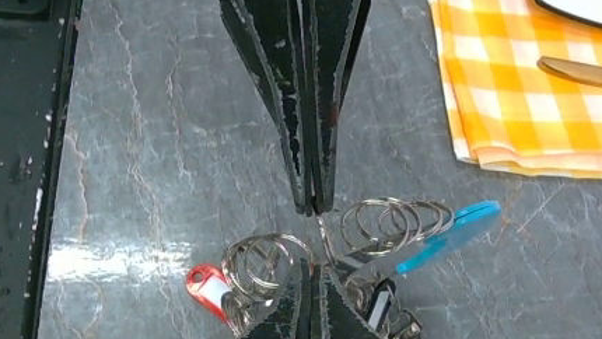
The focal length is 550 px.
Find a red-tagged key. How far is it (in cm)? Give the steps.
Location: (205, 283)
Opposite edges: (202, 305), (225, 277)
Size in pixels = sqrt((225 - 202)^2 + (305 - 277)^2) = 36 px
Real size: about 2.1 cm
Distance from the camera = focal length * real size / size in pixels = 550 * 2.1 / 36 = 32.1 cm
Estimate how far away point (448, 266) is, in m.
0.362
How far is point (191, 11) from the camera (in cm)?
39.6
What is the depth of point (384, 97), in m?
0.400
